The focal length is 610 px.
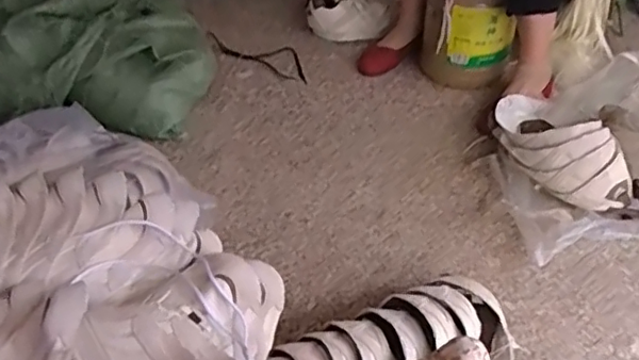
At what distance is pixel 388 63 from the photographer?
139.7 centimetres

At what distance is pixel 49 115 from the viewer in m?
0.984

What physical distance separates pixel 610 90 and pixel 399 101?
0.457 m

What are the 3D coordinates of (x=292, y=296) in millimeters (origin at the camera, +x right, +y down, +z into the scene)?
(-42, 181, 947)

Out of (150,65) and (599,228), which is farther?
(150,65)

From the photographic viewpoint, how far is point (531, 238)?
0.999m

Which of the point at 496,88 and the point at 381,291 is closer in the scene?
the point at 381,291

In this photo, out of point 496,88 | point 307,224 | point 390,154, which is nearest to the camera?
point 307,224

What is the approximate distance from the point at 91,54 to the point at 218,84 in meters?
0.281

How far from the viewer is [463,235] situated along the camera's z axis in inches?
41.34

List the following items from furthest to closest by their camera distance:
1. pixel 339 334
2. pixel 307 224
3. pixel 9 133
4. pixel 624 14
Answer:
pixel 624 14
pixel 307 224
pixel 9 133
pixel 339 334

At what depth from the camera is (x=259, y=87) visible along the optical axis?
4.285ft

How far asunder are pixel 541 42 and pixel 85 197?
94.4cm

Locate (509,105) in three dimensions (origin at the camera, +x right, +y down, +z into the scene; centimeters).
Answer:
(37.6, -14.6, 120.4)

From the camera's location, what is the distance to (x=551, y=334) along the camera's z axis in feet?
2.972

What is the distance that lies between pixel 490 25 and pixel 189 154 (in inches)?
26.01

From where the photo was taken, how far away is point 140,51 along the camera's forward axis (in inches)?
43.57

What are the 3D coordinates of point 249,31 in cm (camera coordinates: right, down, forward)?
(-17.1, -36.4, 150.5)

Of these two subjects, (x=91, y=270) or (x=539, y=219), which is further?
(x=539, y=219)

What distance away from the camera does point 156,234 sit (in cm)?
75.8

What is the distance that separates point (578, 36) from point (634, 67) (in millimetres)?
139

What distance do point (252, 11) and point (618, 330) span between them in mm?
1099

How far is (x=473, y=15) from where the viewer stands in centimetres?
123.4
